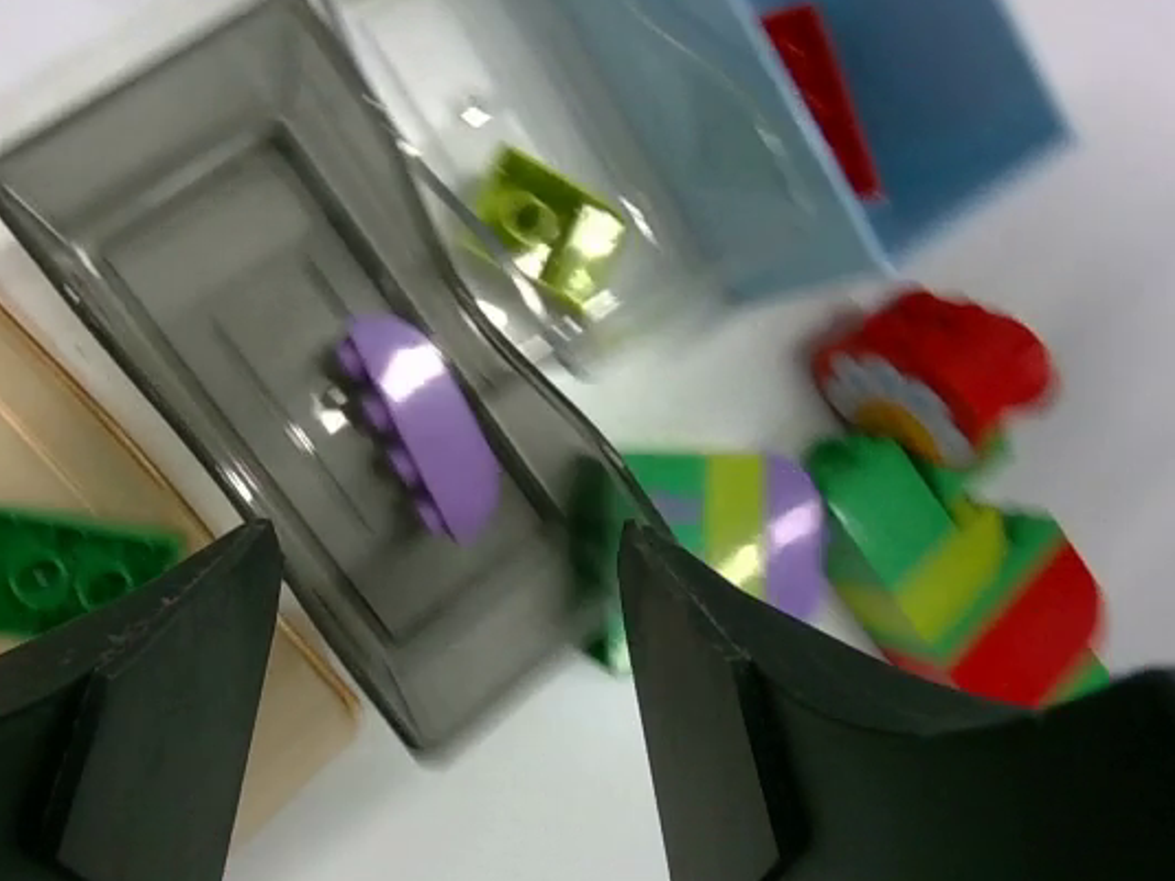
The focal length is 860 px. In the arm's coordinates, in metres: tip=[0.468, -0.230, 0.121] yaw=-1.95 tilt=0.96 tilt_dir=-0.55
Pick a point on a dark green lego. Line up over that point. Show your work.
Dark green lego: pixel (45, 570)
Where the gripper would land: (378, 524)
Error right in the picture ≈ -0.085 m
Error up in the picture ≈ -0.009 m
Picture right, in the arm's axes = (cos(yaw), sin(yaw)) = (cos(-1.95), sin(-1.95)) = (-0.370, -0.929)
Picture up, in the arm's axes = (-sin(yaw), cos(yaw)) = (0.929, -0.370)
Move = error right * picture right + error up * picture up = -0.085 * (-0.370, -0.929) + (-0.009) * (0.929, -0.370) = (0.023, 0.082) m
New position = tip + move = (0.468, -0.230) + (0.023, 0.082) = (0.491, -0.148) m
Length of the move = sqrt(0.023^2 + 0.082^2) = 0.085 m
Lined up before moving (within 0.02 m)? 0.085 >= 0.02, so no
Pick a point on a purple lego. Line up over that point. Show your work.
Purple lego: pixel (416, 409)
Where the gripper would land: (378, 524)
Error right in the picture ≈ 0.003 m
Error up in the picture ≈ 0.029 m
Picture right, in the arm's axes = (cos(yaw), sin(yaw)) = (cos(-1.95), sin(-1.95)) = (-0.370, -0.929)
Picture up, in the arm's axes = (-sin(yaw), cos(yaw)) = (0.929, -0.370)
Move = error right * picture right + error up * picture up = 0.003 * (-0.370, -0.929) + 0.029 * (0.929, -0.370) = (0.026, -0.014) m
New position = tip + move = (0.468, -0.230) + (0.026, -0.014) = (0.494, -0.244) m
Length of the move = sqrt(0.026^2 + (-0.014)^2) = 0.030 m
Lined up before moving (within 0.02 m)? 0.030 >= 0.02, so no
